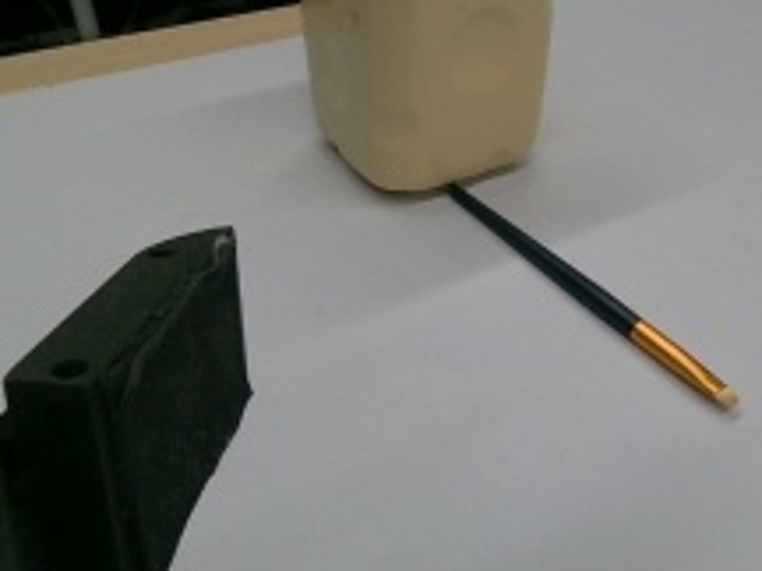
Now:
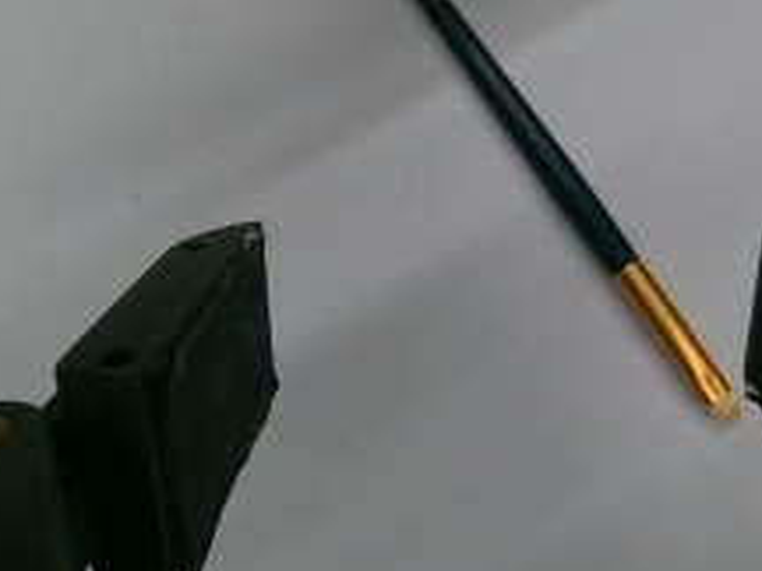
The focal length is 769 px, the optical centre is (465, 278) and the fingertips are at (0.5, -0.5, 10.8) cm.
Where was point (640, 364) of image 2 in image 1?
[652, 383]
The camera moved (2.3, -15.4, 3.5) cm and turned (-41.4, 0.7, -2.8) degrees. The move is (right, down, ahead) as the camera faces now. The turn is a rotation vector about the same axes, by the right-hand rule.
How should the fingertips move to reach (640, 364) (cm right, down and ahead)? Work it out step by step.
Same point in image 1: (652, 383)
Lens distortion: small
With the camera's turn undone = (652, 383) rotated by (41.4, -0.7, 2.8) degrees = (685, -221)
Disparity in y = -221 − 364 = -585 px
Pixels from centre = -221 − 278 = -499 px
Depth = (focal length × move down − pixels from centre × move ahead) / disparity = (769 × (-15.4) − (-499) × 3.5) / (-585) = (-11842.6 − (-1746.5)) / (-585) = -10096.1 / (-585) = 17.3 cm
Right of the camera = (x − centre x) × depth / focal length = (640 − 465) × 17.3 / 769 = 3.9 cm
Down from the camera = (y − centre y) × depth / focal length = (364 − 278) × 17.3 / 769 = 1.9 cm
From the fingertips = (right, down, depth) − fingertips = (3.9, 1.9, 17.3) − (0.5, -0.5, 10.8) = (3.4, 2.4, 6.5) cm
Would the fingertips close on that exact spot? no
